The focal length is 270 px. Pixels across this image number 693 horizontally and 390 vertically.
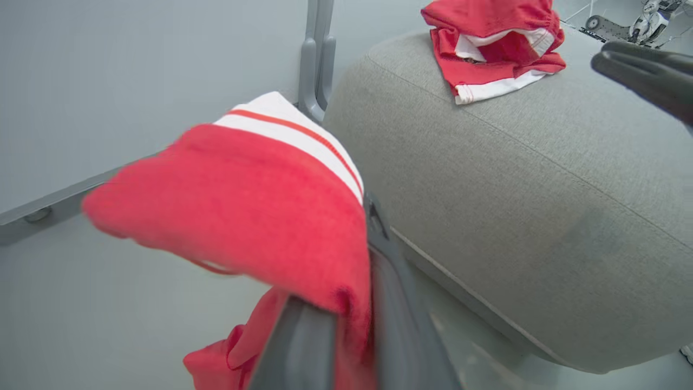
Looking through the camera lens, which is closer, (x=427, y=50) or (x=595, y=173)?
(x=595, y=173)

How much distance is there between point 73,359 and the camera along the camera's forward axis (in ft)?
1.045

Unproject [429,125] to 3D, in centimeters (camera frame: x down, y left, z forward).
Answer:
(-7.4, -10.0, 32.5)

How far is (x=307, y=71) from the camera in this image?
641 mm

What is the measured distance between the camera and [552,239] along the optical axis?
285mm

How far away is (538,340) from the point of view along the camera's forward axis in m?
0.353

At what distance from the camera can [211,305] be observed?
0.402 metres

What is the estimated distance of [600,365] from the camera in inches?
12.37

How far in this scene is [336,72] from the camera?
2.431 ft

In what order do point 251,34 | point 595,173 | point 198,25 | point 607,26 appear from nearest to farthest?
point 595,173 < point 198,25 < point 251,34 < point 607,26

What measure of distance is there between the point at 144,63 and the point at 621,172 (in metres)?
0.630

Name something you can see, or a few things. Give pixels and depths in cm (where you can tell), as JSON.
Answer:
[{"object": "garment", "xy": [243, 205]}, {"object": "seat", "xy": [514, 189], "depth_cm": 29.1}]

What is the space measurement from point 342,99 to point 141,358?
0.456 meters

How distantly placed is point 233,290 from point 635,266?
1.687 ft

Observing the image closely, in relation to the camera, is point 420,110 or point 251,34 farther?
point 251,34

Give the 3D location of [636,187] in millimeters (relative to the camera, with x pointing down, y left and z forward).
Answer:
(2, -298, 258)

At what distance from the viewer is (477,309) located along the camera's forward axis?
417 mm

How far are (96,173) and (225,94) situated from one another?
10.17 inches
